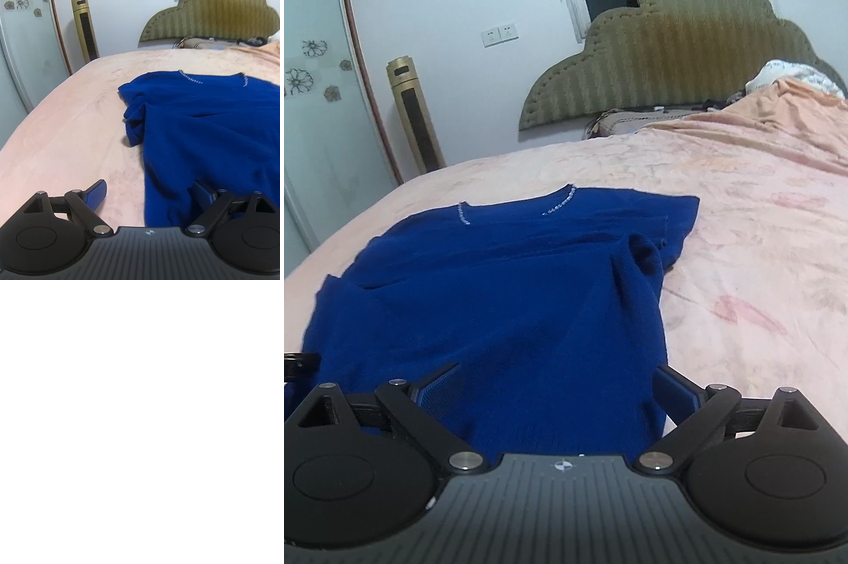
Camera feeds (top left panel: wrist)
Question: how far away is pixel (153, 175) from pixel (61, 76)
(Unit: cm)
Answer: Approximately 146.6 cm.

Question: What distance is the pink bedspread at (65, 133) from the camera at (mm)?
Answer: About 283 mm from the camera.

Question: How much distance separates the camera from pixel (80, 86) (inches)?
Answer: It's about 18.7 in away.

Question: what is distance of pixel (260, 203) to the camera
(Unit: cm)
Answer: Roughly 7.7 cm from the viewpoint.

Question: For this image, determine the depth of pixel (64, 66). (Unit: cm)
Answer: Close to 135.1 cm.

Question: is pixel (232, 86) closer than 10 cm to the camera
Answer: No

